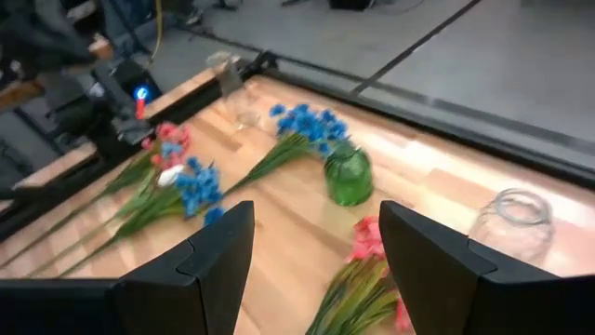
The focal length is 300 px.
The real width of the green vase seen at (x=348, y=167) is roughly 5.8cm.
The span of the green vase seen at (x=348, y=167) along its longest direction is 8.7cm.
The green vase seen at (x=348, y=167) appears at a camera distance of 38.1cm.
